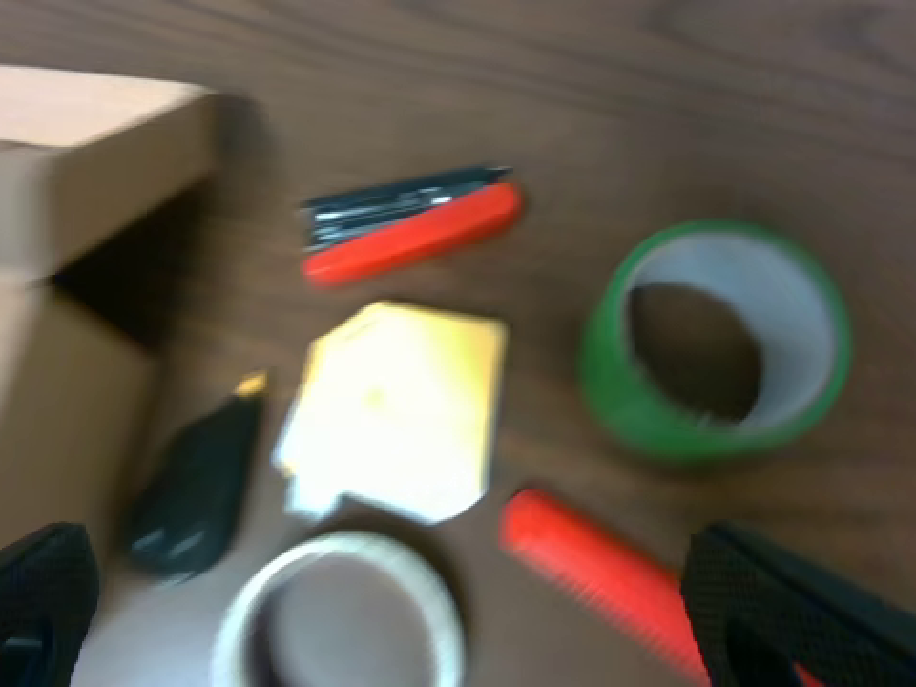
If you covered the right half of this photo with your hand, would most of the green tape roll at pixel (716, 256) still be visible?
1) yes 2) no
Answer: 2
With the camera's leftward direction counted as positive, is the sideways correction the gripper needs to line up with the green tape roll at pixel (716, 256) negative or positive?
1) negative 2) positive
Answer: 1
